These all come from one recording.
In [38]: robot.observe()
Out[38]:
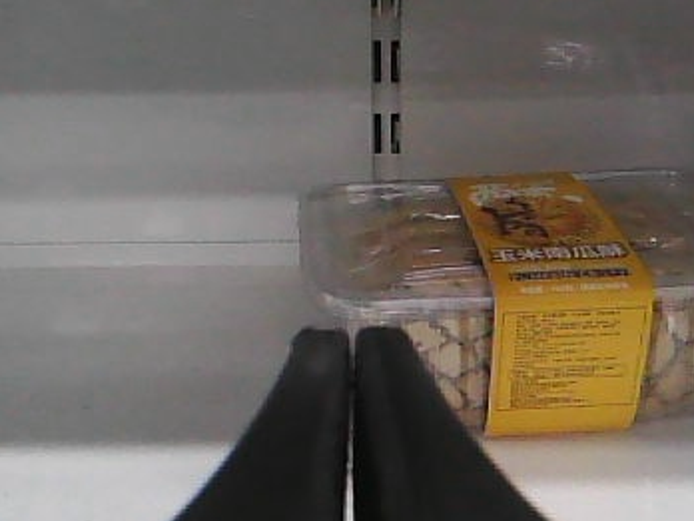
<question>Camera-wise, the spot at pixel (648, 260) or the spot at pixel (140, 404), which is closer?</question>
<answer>That's the spot at pixel (648, 260).</answer>
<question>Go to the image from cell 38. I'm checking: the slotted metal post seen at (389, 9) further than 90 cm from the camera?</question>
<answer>No.</answer>
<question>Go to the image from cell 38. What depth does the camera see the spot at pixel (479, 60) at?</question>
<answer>That's 61.8 cm.</answer>
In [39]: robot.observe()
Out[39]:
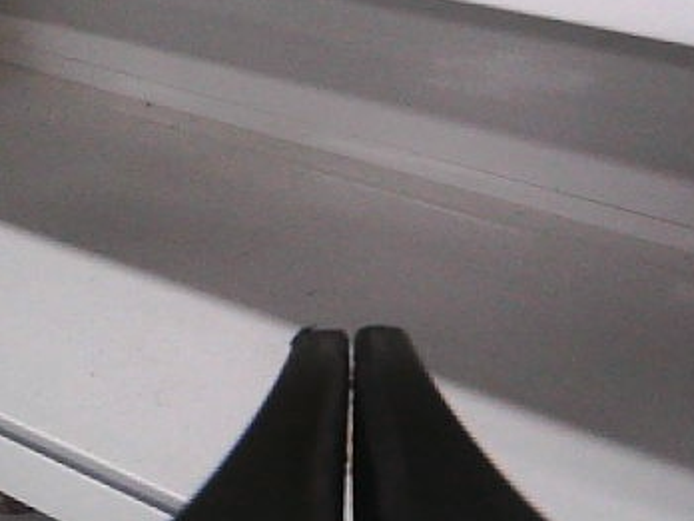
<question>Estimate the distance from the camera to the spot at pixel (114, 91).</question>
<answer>85.0 cm.</answer>
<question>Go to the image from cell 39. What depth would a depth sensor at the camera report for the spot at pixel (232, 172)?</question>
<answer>It's roughly 73.8 cm from the lens.</answer>
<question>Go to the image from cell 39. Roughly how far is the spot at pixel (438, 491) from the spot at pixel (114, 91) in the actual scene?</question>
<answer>Around 81.3 cm.</answer>
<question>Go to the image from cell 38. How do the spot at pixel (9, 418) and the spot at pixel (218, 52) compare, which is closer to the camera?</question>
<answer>The spot at pixel (9, 418) is in front.</answer>
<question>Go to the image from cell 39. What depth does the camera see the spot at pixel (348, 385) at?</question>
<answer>10.1 cm.</answer>
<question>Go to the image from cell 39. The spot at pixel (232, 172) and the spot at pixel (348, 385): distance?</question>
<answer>Best guess: 64.8 cm.</answer>
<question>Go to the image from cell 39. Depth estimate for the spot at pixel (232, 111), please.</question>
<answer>Somewhere near 79.3 cm.</answer>
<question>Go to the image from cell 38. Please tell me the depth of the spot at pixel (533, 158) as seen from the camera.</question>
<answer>64.6 cm from the camera.</answer>
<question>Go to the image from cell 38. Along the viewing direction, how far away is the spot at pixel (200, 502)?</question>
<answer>That's 8.1 cm.</answer>
